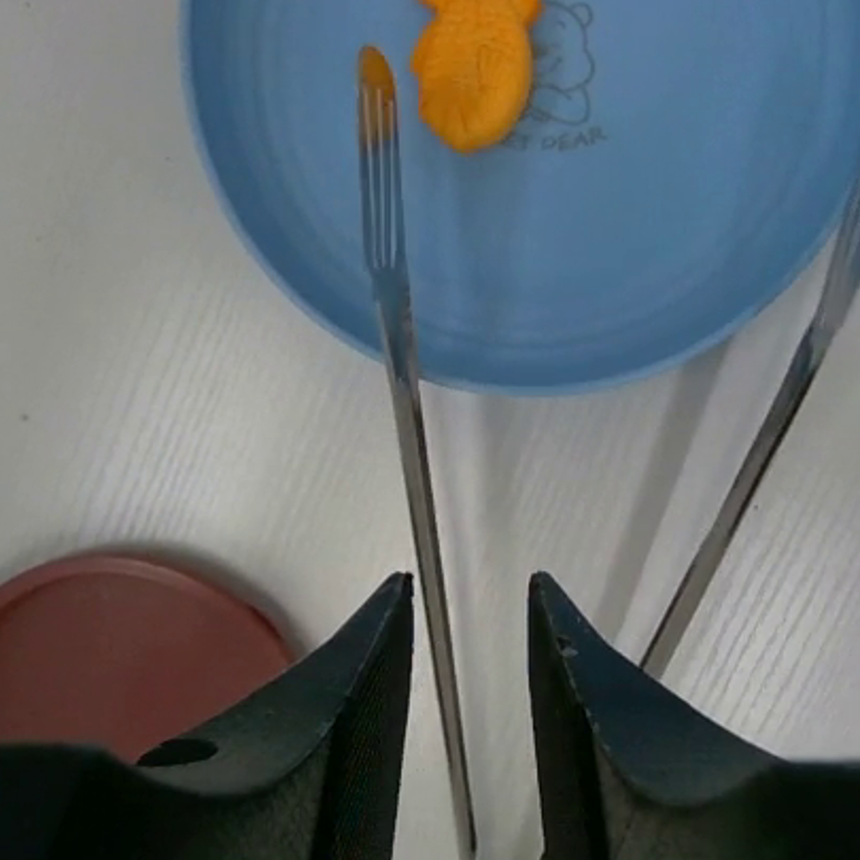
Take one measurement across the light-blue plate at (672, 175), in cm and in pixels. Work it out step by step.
Physical size ≈ 19.0 cm
Edge pixels: (213, 174), (852, 174)
Size in pixels = 852 − 213 = 639 px
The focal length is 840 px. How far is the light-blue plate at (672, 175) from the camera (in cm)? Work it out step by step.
Distance = focal length × physical size ÷ size in pixels = 840 × 19.0 ÷ 639 = 25.0 cm
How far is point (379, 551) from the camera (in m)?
0.279
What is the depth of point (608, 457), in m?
0.270
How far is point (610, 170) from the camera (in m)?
0.256
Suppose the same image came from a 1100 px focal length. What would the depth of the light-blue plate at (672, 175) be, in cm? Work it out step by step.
Distance = focal length × physical size ÷ size in pixels = 1100 × 19.0 ÷ 639 = 32.7 cm
